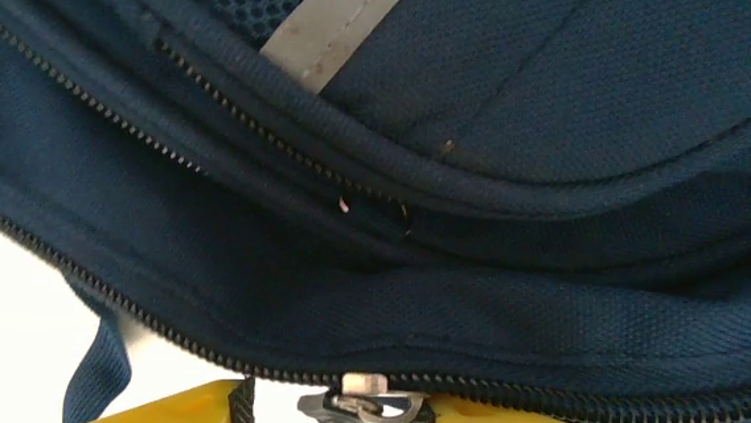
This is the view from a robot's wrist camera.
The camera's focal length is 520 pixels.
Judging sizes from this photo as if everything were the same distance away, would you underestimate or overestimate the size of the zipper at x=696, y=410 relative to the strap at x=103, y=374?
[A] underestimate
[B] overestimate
B
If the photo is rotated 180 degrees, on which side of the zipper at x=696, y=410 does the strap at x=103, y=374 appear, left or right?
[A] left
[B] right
B
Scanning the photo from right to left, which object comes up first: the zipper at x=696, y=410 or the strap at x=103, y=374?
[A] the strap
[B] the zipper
B
